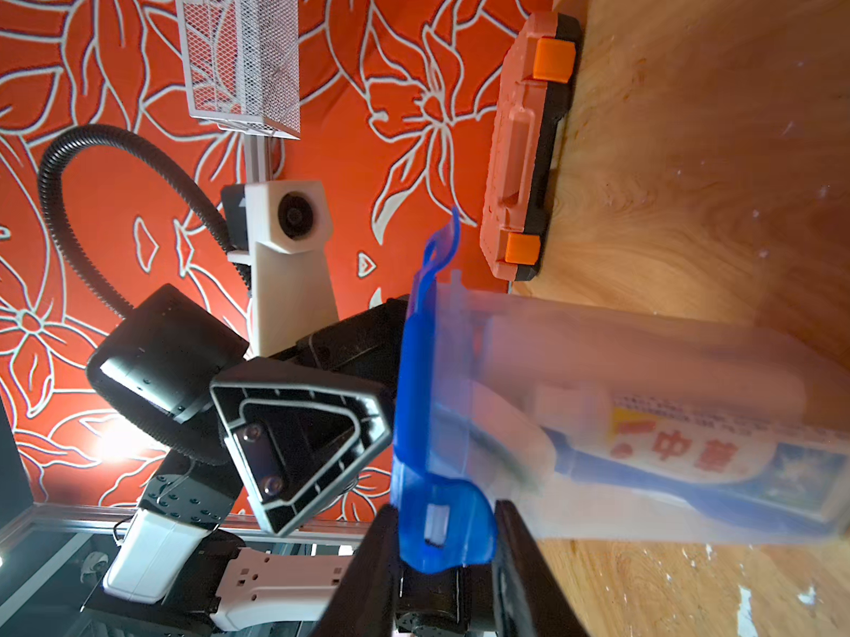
measured fingertip distance to the blue lid = 7 mm
fingertip distance (the orange tool case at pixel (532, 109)) = 406 mm
